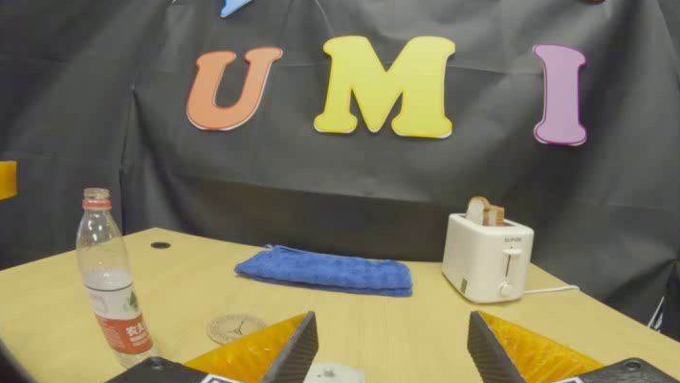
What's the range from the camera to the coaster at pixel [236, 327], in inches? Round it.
Around 16 inches.
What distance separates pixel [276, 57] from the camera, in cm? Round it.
Around 91 centimetres.
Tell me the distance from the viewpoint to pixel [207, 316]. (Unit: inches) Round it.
Around 17 inches.
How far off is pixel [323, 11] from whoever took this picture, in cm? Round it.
Around 86 centimetres.
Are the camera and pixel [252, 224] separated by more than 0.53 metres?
Yes.
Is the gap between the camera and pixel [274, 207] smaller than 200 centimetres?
Yes.
